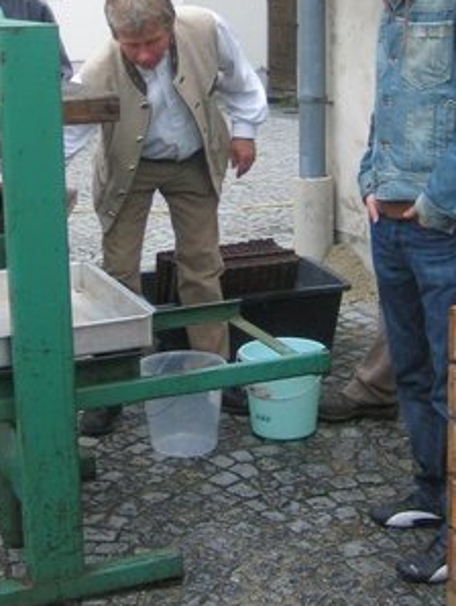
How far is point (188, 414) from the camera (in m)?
4.12
